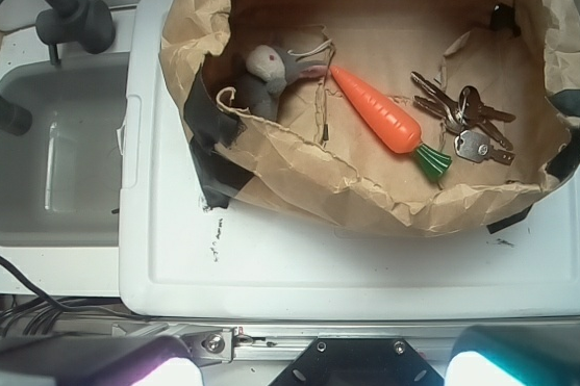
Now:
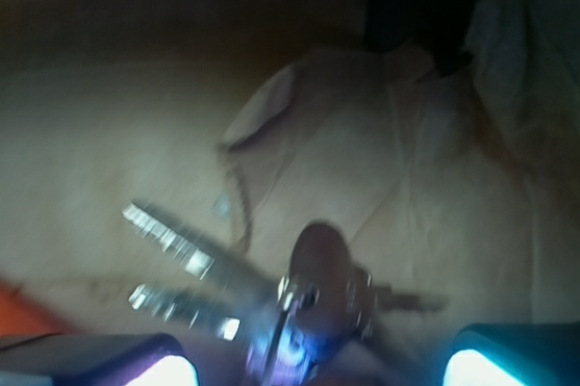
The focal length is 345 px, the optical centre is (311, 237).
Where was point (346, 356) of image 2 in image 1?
[475, 131]
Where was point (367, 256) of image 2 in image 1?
[485, 99]
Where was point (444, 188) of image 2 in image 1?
[515, 77]
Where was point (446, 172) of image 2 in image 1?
[516, 71]
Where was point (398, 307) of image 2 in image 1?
[495, 117]
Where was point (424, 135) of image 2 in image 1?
[509, 59]
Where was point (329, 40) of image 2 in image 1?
[477, 26]
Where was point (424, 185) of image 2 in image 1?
[508, 76]
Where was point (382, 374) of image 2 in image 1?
[488, 139]
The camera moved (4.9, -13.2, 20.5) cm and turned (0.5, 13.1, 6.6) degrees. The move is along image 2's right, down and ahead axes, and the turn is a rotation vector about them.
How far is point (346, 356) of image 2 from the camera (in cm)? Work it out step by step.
In image 1: (475, 131)
Lens distortion: small
Without the rotation = (475, 131) rotated by (-0.5, -13.1, -6.6) degrees = (375, 129)
Shift in y = 129 - 356 = -227 px
Pixels from centre = 129 - 237 = -108 px
Depth = (focal length * move down - pixels from centre * move ahead) / shift = (345 * (-13.2) - (-108) * 20.5) / (-227) = (-4554 - (-2214)) / (-227) = -2340 / (-227) = 10.3 cm
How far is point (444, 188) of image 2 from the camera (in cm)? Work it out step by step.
In image 1: (515, 77)
Lens distortion: too large to triangulate
Depth by eye: about 10.0 cm
